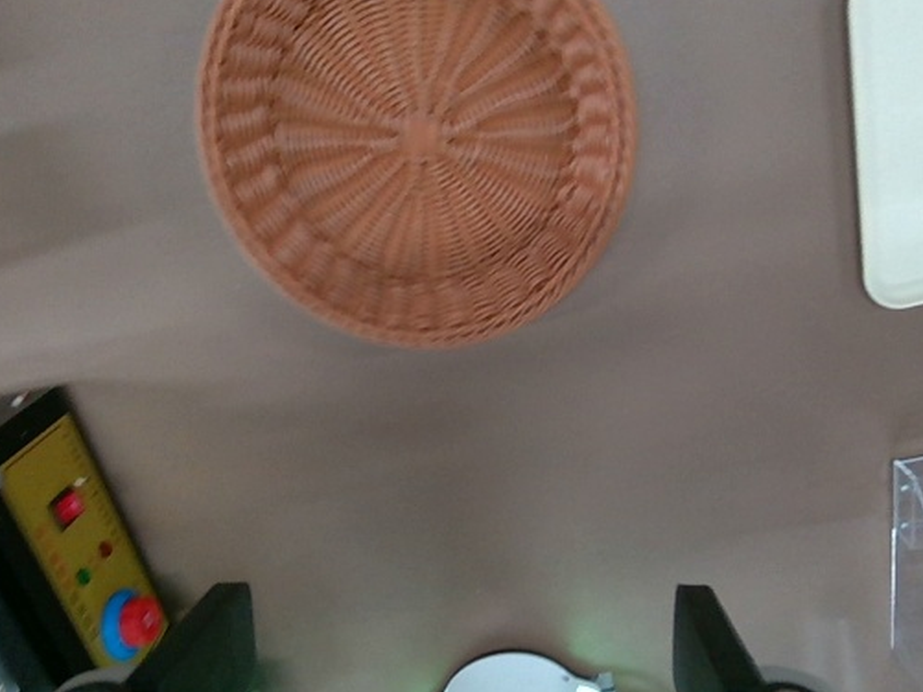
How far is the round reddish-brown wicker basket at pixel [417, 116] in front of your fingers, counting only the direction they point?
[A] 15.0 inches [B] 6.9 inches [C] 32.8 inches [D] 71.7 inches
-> [A]
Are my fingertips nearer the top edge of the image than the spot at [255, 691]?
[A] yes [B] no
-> [A]
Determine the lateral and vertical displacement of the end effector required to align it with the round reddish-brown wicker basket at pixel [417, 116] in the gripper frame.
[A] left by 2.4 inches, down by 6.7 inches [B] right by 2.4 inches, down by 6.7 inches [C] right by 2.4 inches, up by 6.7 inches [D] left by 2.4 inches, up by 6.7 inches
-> [D]
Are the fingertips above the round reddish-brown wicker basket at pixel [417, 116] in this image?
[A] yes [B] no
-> [B]
